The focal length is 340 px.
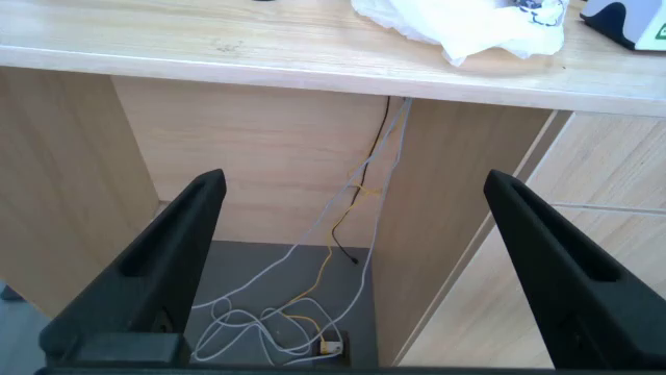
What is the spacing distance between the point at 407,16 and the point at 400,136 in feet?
1.98

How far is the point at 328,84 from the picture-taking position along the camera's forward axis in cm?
29.8

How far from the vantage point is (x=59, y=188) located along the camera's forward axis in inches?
27.35

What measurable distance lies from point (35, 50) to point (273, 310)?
0.98 meters

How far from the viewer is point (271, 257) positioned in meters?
1.25

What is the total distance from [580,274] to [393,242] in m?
0.88

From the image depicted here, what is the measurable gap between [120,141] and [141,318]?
970mm

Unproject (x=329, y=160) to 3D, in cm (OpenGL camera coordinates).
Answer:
(-0.4, 9.9, -99.1)

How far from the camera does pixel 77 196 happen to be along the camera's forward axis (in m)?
0.75

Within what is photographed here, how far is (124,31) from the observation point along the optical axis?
1.065 feet

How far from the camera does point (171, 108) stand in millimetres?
883

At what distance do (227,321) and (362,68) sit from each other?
39.75 inches

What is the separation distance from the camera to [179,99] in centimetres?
86.5

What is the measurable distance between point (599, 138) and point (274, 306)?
3.308 feet

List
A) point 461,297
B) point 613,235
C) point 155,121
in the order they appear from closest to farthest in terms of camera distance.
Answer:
point 613,235
point 461,297
point 155,121

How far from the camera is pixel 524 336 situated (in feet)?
2.33

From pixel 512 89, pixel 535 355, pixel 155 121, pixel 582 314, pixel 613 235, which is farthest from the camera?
pixel 155 121

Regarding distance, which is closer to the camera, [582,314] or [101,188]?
[582,314]

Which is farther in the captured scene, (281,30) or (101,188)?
(101,188)

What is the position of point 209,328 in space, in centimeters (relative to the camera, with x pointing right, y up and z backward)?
(-37.7, -41.5, -108.5)

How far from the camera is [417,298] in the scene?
72.8 cm

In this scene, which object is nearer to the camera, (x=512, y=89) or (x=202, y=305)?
(x=512, y=89)

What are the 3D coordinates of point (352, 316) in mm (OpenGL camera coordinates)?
(71, -391, -1129)
